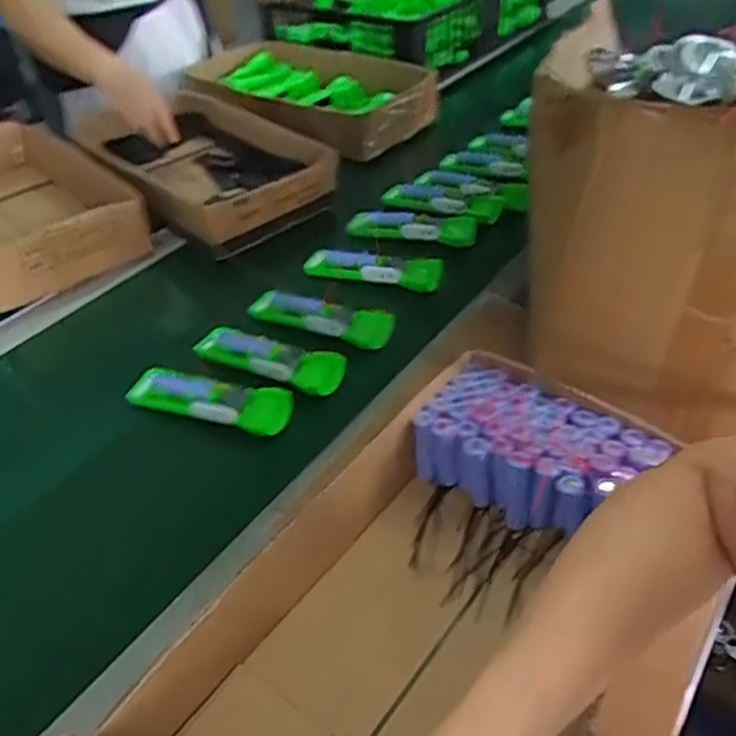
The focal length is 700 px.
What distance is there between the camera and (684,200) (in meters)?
0.667

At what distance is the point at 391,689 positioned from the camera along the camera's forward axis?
465 millimetres

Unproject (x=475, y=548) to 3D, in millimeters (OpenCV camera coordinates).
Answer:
(84, 141, 546)

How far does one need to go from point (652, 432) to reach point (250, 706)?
0.350 metres

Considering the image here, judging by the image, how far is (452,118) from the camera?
100.2cm

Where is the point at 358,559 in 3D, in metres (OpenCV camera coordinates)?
(-0.008, 0.146, 0.535)

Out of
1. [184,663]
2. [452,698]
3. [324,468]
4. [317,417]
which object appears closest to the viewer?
[184,663]

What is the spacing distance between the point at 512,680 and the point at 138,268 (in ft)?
2.182

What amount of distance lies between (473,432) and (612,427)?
0.109 m

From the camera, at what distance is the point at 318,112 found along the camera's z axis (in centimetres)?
94.6

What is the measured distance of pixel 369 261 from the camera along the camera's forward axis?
786mm

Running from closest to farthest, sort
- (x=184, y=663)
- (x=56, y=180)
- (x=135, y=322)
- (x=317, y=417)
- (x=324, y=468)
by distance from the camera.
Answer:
(x=184, y=663)
(x=324, y=468)
(x=317, y=417)
(x=135, y=322)
(x=56, y=180)

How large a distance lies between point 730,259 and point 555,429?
0.331 metres

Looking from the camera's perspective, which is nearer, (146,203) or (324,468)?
(324,468)

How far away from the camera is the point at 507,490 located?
1.762ft

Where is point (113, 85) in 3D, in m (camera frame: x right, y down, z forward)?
(-0.342, -0.380, 0.944)

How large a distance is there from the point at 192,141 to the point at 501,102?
0.469 m

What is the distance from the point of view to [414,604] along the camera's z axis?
1.690ft

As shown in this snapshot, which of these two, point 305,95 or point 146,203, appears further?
point 305,95

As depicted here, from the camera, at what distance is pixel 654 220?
2.385 feet

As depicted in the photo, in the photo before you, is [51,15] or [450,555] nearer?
[450,555]

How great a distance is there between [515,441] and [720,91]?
31.5cm

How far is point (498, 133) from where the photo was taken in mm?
1003
